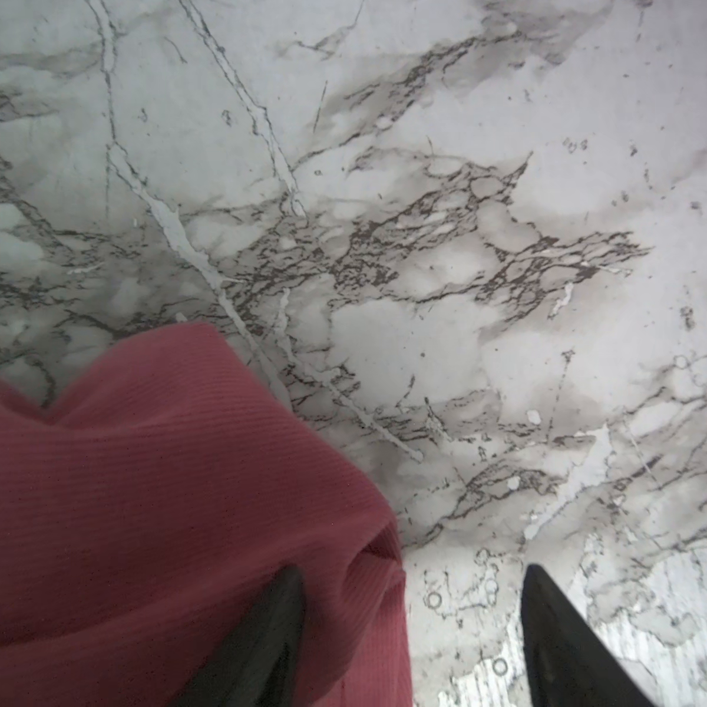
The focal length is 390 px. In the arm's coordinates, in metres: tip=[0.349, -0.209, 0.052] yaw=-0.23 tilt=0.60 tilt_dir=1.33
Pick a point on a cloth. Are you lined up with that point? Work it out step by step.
Cloth: at (51, 551)
Where the gripper would land if it went straight down: (402, 539)
Gap right in the picture ~ -0.067 m
Gap up in the picture ~ 0.015 m (measured in the arm's xy plane; from this camera angle, the point appears below the landing spot)
Picture right, in the arm's axes = (cos(yaw), sin(yaw)) = (cos(-0.23), sin(-0.23)) = (0.974, -0.228)
Picture up, in the arm's axes = (-sin(yaw), cos(yaw)) = (0.228, 0.974)
Move = gap right * picture right + gap up * picture up = -0.067 * (0.974, -0.228) + 0.015 * (0.228, 0.974) = (-0.062, 0.030) m
Target = tip + move = (0.349, -0.209) + (-0.062, 0.030) = (0.287, -0.179) m
Length of the move = sqrt((-0.062)**2 + 0.030**2) = 0.069 m
Lined up (within 0.02 m)? 0.069 >= 0.02, so no
